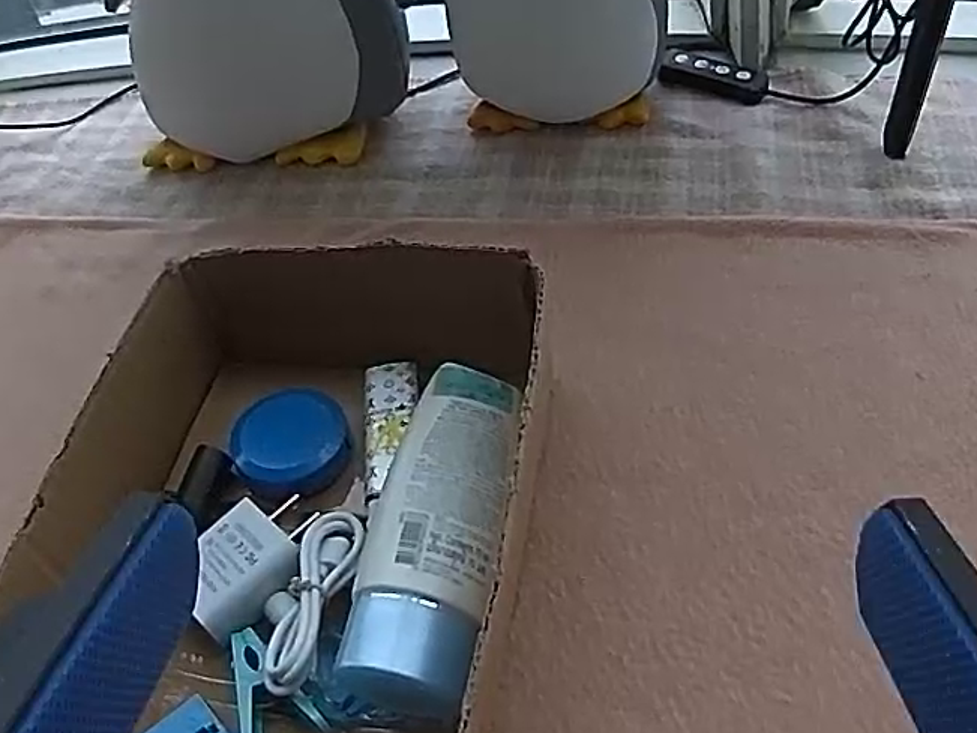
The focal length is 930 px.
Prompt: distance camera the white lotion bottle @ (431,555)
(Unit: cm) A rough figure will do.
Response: 28 cm, roughly.

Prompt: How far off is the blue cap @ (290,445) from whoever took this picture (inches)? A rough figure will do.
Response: Close to 14 in.

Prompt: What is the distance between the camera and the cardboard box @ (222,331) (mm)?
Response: Close to 402 mm.

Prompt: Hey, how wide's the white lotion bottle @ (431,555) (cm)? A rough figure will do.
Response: About 4 cm across.

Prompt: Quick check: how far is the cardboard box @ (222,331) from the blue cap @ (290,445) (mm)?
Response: My estimate is 80 mm.

